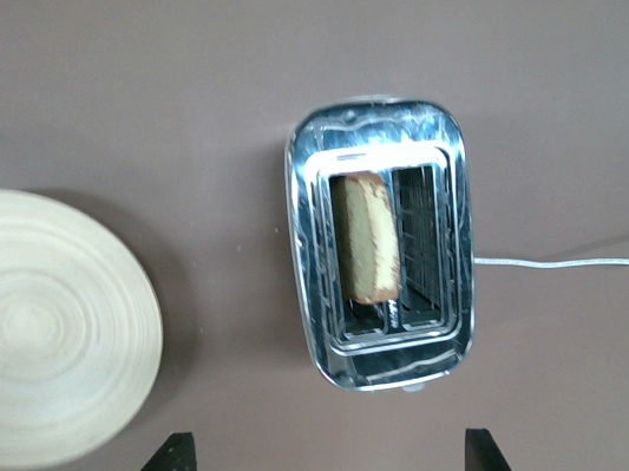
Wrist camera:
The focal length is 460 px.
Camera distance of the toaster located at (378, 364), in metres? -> 0.402
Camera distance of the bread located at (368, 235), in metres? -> 0.342
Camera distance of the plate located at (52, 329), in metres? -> 0.515
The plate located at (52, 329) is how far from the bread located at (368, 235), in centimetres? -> 40.8
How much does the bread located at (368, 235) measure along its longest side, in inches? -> 4.0
